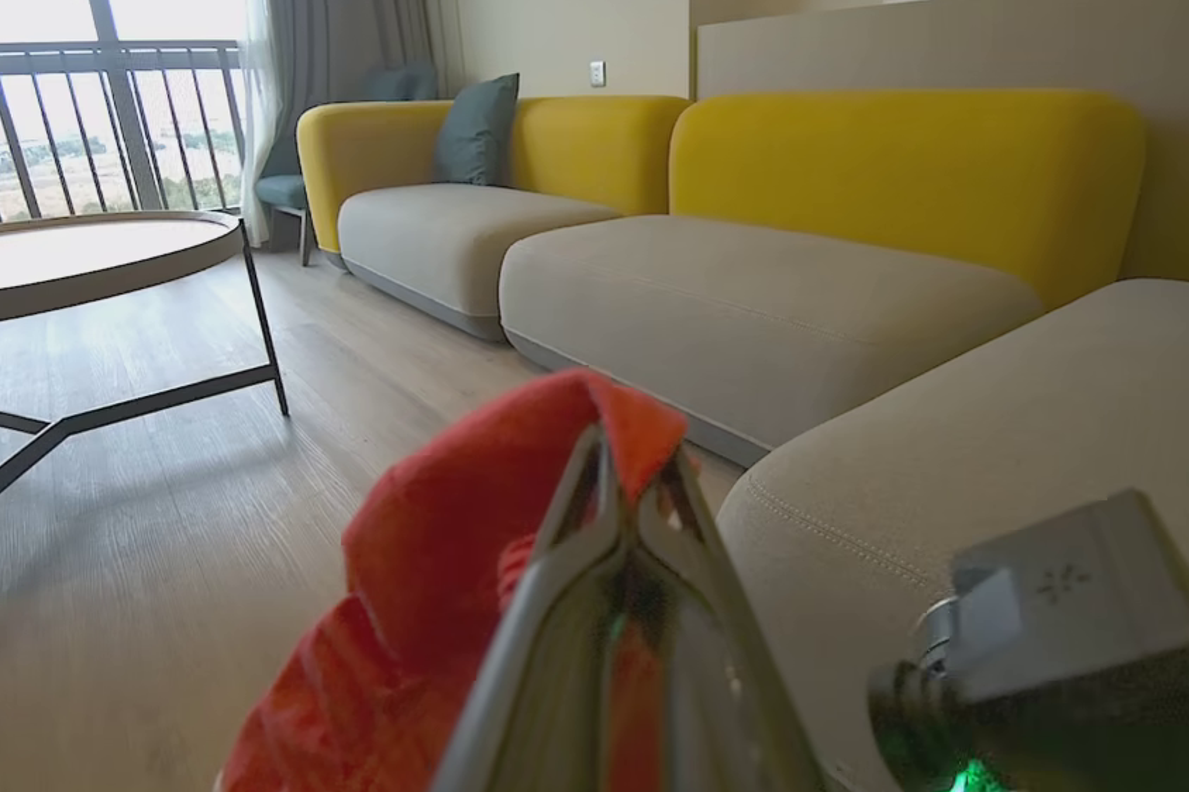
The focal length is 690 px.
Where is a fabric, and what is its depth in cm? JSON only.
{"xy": [985, 176], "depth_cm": 130.4}
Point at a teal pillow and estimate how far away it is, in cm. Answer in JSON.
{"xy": [478, 124], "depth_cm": 253.9}
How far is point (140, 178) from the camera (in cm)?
299.0
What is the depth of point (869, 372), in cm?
97.7
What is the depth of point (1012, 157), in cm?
126.4
